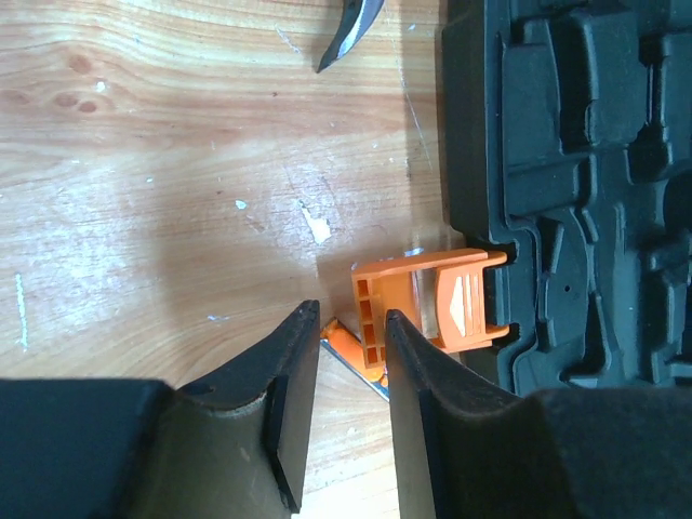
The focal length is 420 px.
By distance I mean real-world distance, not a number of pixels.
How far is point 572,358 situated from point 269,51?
0.159m

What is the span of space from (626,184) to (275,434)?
0.161m

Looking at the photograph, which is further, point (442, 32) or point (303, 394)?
point (442, 32)

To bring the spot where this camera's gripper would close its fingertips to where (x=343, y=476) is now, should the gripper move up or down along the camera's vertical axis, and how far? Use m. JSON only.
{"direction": "down", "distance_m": 0.071}

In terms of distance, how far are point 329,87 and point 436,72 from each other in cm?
4.4

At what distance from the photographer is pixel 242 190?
0.459 feet

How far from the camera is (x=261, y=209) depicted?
0.144m

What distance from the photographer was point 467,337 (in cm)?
14.6

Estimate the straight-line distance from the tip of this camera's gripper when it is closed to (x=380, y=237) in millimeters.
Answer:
33

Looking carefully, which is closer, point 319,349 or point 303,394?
point 303,394

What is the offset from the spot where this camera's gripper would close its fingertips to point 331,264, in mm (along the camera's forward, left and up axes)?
(8, 7, 18)

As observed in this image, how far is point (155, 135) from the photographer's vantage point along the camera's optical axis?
0.127m

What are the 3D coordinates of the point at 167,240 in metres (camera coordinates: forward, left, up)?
(0.134, 0.059, 0.007)

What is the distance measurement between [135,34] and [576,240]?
0.161m

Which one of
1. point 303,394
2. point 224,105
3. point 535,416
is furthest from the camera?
point 224,105

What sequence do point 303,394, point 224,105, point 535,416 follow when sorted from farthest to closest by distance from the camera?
point 224,105
point 303,394
point 535,416

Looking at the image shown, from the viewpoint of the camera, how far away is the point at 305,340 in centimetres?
10.9

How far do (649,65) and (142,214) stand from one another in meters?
0.181

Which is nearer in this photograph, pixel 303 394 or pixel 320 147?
pixel 303 394

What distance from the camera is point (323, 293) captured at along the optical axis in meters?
0.158

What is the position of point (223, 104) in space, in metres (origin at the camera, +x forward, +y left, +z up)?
(0.133, 0.041, 0.050)

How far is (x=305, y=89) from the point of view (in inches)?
5.57

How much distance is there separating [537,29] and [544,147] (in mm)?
38

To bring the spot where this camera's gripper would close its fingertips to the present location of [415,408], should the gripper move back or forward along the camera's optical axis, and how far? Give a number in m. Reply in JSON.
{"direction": "back", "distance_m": 0.075}

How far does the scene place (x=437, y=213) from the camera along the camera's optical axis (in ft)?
0.559

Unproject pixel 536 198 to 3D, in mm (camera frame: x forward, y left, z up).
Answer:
(146, -64, 23)

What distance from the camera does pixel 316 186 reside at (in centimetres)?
14.9
